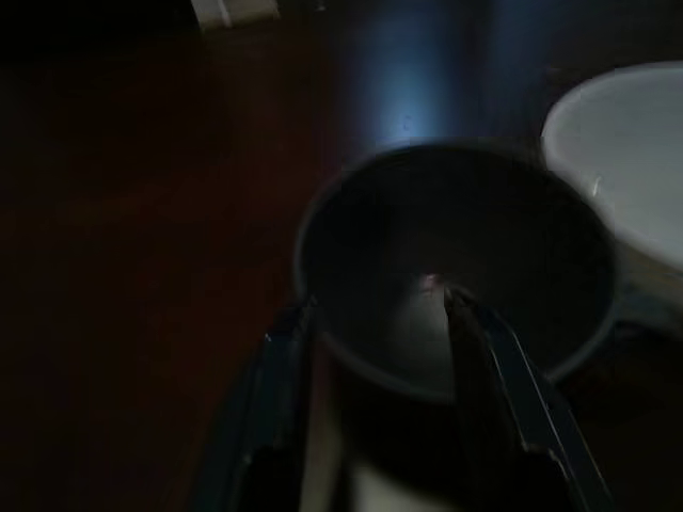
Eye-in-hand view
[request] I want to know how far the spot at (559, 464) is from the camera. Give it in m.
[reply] about 0.061 m
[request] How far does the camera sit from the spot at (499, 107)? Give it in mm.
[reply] about 353 mm
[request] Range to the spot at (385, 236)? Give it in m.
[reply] about 0.198 m
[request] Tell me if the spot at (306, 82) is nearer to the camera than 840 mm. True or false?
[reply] true
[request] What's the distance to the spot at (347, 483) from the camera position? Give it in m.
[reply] about 0.162 m
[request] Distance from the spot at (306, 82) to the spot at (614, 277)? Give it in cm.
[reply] about 34.7 cm
